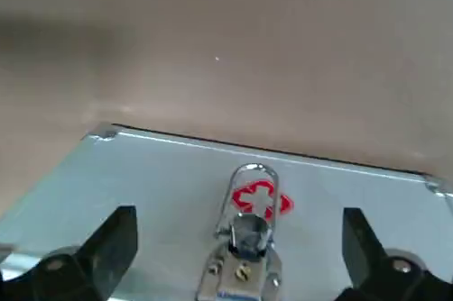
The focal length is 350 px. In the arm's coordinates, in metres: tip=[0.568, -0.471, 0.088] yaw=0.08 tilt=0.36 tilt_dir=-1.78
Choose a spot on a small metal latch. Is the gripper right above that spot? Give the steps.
Small metal latch: at (242, 274)
Going straight down, the gripper lands at: (242, 212)
Error right in the picture ≈ 0.005 m
Error up in the picture ≈ -0.005 m
Picture right, in the arm's axes = (cos(yaw), sin(yaw)) = (cos(0.08), sin(0.08)) = (0.997, 0.080)
Picture up, in the arm's axes = (-sin(yaw), cos(yaw)) = (-0.080, 0.997)
Move = error right × picture right + error up × picture up = 0.005 × (0.997, 0.080) + (-0.005) × (-0.080, 0.997) = (0.005, -0.005) m
Goal = tip + move = (0.568, -0.471) + (0.005, -0.005) = (0.573, -0.476) m
Distance to move = √(0.005² + (-0.005)²) = 0.007 m
Lined up (within 0.02 m)? 0.007 < 0.02, so yes
